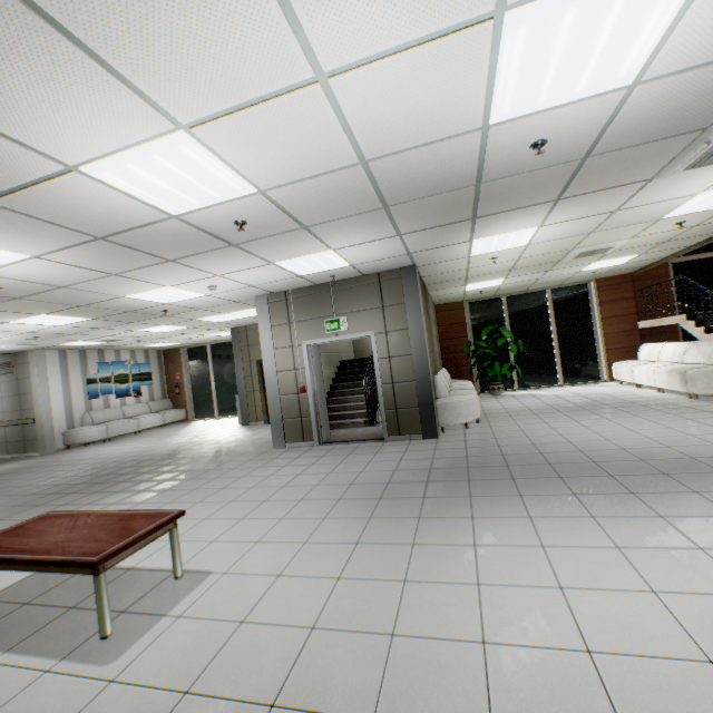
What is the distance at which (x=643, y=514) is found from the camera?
3.03m

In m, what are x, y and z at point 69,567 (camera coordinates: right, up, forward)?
(-1.94, -1.43, 2.41)

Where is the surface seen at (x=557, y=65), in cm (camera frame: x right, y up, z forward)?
(127, 185, 226)

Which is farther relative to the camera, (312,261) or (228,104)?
(312,261)

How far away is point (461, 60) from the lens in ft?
6.98

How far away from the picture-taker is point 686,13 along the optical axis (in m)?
2.00

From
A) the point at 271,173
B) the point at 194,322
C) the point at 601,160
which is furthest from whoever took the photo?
the point at 194,322

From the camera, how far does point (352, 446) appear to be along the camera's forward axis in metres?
6.91

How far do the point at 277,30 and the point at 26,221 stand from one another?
3.12 m

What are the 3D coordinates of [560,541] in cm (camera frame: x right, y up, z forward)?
(159, -144, 277)

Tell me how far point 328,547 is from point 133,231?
12.4ft

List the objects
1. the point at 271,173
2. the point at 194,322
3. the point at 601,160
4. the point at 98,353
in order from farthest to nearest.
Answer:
the point at 98,353 > the point at 194,322 > the point at 601,160 > the point at 271,173

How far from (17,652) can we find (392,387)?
558cm

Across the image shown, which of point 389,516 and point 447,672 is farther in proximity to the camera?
point 389,516

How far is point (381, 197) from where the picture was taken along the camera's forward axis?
382cm

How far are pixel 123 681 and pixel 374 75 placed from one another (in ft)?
12.4

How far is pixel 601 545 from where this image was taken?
2662 millimetres

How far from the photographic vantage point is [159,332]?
10938 mm

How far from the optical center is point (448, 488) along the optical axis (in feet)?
13.6

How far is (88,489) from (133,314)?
3.70 meters

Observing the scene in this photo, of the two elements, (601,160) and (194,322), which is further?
(194,322)

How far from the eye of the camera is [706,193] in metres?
4.91

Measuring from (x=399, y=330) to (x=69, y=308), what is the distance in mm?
6204
